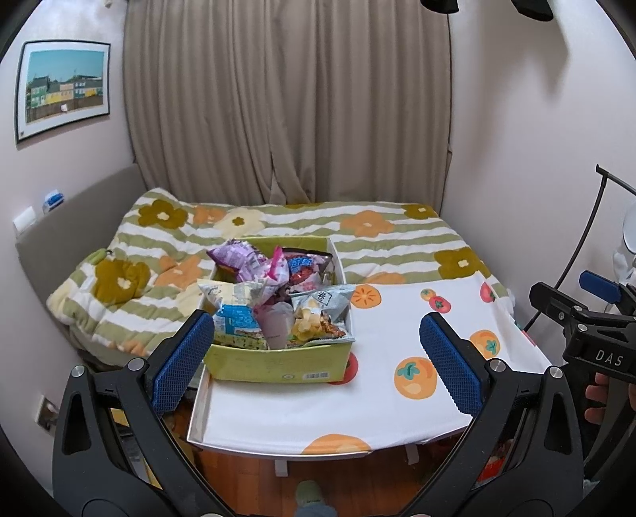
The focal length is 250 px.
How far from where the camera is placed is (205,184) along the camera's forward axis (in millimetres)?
1489

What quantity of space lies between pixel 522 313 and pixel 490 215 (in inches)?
20.59

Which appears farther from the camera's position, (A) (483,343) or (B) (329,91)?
(B) (329,91)

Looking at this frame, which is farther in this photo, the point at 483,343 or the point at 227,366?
the point at 483,343

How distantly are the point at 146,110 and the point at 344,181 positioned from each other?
139.7 centimetres

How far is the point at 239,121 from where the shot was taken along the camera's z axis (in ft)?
4.116

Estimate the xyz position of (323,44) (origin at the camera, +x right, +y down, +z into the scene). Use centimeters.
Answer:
(3.5, -116.8, 107.9)

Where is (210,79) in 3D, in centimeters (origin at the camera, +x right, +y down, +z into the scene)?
(-63.6, -97.6, 110.4)

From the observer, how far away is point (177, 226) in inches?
43.96

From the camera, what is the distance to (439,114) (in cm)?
125.5

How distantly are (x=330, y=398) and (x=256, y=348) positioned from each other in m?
0.151

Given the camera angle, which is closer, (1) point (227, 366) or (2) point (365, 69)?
(1) point (227, 366)

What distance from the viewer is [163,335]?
614mm

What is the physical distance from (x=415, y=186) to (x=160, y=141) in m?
1.735

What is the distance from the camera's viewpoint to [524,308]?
0.763 m

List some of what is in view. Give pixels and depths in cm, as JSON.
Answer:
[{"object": "yellow-green cardboard box", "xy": [274, 366], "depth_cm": 33.2}, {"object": "bed", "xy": [358, 235], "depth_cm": 118.2}, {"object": "snack packets", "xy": [274, 294], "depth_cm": 41.8}, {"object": "small table", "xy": [278, 418], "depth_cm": 31.4}, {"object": "grey chip bag", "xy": [318, 318], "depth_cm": 32.5}, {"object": "blue-and-white bag", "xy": [235, 314], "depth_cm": 31.0}]

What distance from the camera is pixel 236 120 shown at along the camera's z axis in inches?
49.46

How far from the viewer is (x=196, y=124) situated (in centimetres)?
126.6
